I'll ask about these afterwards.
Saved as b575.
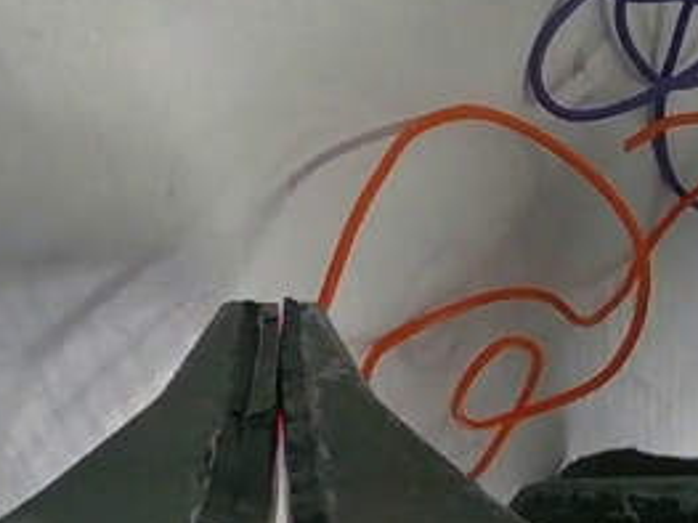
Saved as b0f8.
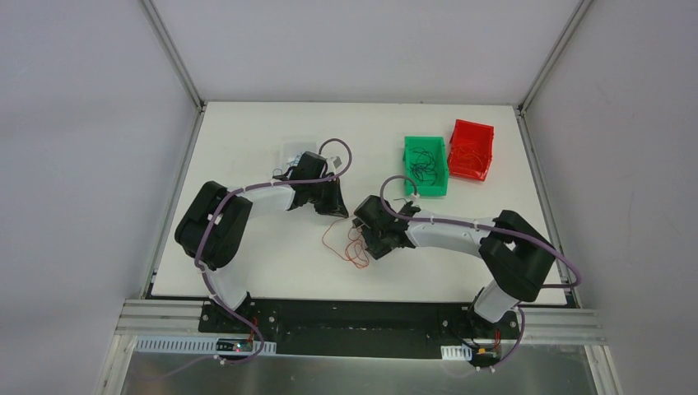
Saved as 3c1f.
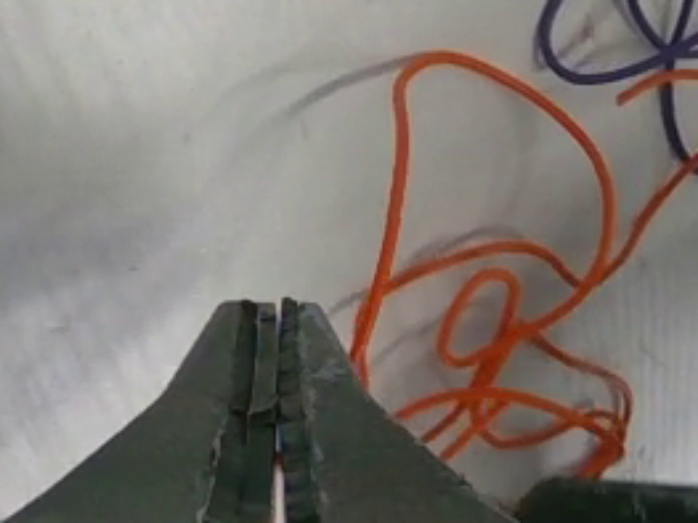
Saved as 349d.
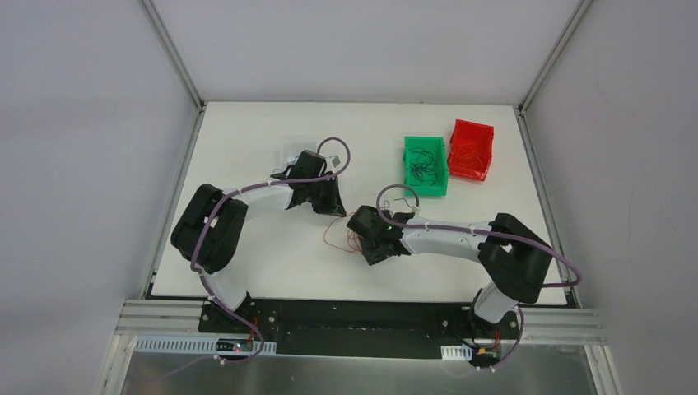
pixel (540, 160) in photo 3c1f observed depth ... 203 millimetres.
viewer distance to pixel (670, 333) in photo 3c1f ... 254 millimetres.
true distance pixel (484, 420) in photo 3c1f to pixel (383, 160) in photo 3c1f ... 68 millimetres.
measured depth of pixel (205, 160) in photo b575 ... 152 millimetres.
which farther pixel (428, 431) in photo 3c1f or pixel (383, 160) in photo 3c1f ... Pixel (428, 431) in photo 3c1f.
